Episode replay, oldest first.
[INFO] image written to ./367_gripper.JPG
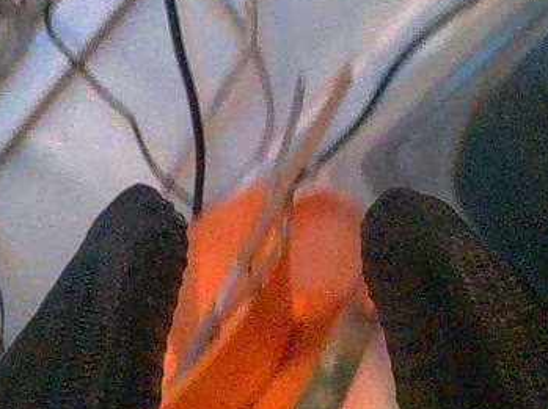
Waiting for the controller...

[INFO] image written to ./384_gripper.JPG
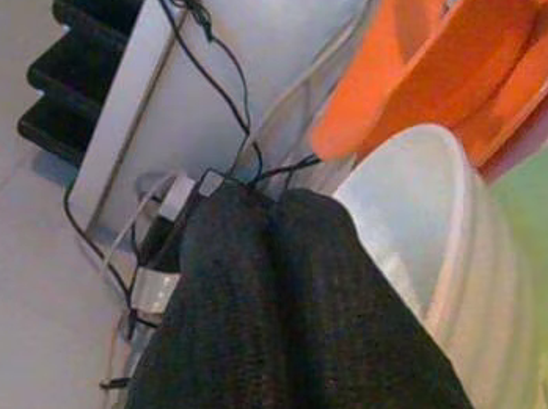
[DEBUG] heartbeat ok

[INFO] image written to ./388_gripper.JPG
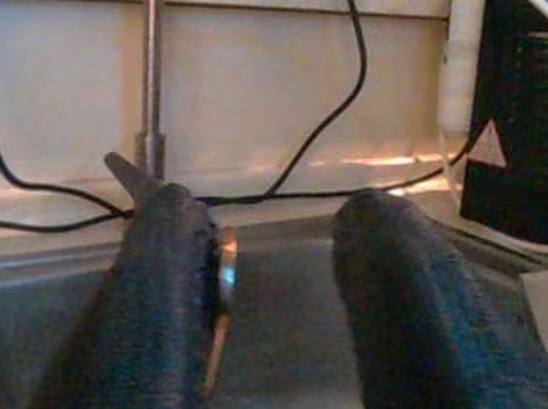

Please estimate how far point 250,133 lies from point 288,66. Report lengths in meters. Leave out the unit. 0.079
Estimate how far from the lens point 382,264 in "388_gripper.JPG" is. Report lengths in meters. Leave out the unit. 0.083
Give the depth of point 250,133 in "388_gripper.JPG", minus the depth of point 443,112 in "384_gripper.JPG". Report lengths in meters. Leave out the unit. 0.319
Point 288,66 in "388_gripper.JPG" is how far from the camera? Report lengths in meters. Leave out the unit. 0.642
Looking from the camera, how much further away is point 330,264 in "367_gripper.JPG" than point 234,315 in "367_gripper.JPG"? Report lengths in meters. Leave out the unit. 0.072
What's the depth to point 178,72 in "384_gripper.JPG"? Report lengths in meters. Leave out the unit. 0.631
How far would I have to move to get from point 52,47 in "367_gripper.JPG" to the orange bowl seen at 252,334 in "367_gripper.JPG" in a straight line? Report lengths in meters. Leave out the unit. 0.279
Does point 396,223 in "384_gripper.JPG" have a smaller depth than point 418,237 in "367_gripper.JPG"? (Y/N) N
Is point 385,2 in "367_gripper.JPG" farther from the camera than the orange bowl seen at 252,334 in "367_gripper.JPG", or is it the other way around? point 385,2 in "367_gripper.JPG"
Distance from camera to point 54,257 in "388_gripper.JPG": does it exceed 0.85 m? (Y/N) N
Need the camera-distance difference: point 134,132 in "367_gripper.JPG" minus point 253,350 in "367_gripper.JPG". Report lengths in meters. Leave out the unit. 0.177
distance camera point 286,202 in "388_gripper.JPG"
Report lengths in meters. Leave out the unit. 0.659
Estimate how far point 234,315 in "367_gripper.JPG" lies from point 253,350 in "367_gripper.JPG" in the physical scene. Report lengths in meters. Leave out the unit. 0.041
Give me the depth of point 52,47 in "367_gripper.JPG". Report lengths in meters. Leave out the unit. 0.453
